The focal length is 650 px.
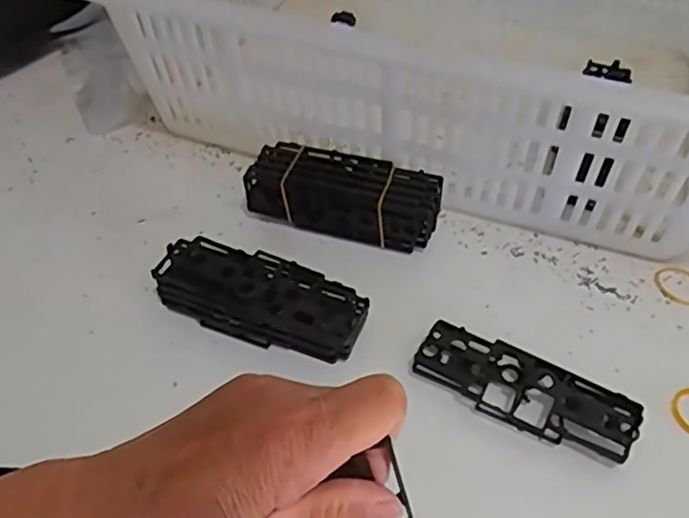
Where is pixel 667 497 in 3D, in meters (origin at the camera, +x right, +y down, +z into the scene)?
(0.167, 0.123, 0.336)

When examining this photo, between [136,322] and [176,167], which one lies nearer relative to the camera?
[136,322]

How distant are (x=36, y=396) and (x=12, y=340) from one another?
3.8cm

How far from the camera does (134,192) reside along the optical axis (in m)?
0.492

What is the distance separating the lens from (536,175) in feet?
1.381

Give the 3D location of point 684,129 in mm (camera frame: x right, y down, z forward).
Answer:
(184, -70, 353)

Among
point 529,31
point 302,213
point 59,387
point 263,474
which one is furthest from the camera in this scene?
point 529,31

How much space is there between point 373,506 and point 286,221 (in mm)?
262

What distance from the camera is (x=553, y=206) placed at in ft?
1.438

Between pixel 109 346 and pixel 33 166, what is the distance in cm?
18.7

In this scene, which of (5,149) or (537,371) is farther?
(5,149)

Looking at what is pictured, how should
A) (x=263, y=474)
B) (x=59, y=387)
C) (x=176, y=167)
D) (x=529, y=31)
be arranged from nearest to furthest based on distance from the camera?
(x=263, y=474)
(x=59, y=387)
(x=176, y=167)
(x=529, y=31)

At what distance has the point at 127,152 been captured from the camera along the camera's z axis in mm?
530

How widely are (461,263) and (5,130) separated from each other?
39.1 cm

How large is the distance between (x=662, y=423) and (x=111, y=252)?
1.184ft

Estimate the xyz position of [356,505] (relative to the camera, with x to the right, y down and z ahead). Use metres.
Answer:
(0.004, 0.086, 0.227)

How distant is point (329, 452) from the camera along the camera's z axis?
0.205 meters

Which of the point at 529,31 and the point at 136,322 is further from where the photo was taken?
the point at 529,31

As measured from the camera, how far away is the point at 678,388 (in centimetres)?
37.8

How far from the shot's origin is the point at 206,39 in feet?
1.413

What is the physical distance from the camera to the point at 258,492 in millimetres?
199

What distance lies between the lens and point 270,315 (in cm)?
37.3

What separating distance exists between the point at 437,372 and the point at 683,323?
166 millimetres
